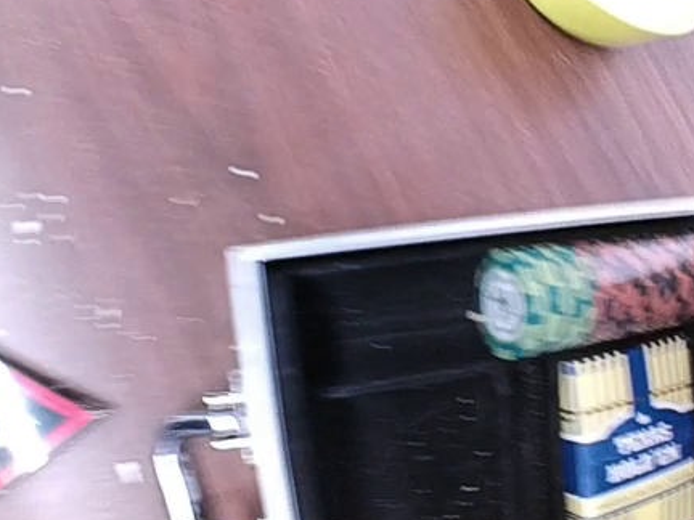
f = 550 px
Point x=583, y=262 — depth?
18.7 centimetres.
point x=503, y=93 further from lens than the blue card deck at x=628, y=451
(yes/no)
Yes.
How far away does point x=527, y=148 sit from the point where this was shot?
23.6 centimetres.
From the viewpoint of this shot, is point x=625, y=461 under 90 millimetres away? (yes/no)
No.
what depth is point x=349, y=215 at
21.6 centimetres.
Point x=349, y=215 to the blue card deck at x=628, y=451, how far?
15.1 centimetres.
